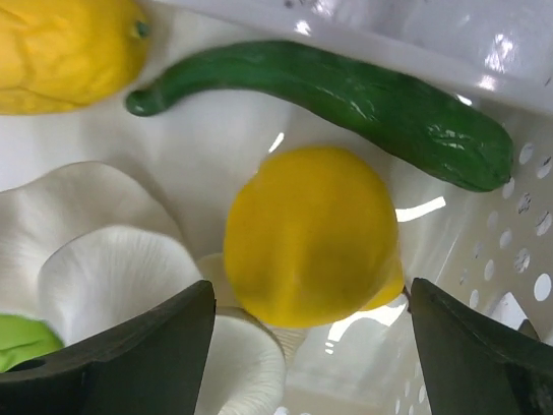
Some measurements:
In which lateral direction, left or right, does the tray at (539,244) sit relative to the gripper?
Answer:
right
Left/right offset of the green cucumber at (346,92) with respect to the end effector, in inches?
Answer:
0.5 to the right
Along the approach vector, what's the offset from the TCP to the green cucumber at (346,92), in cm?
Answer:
4.6
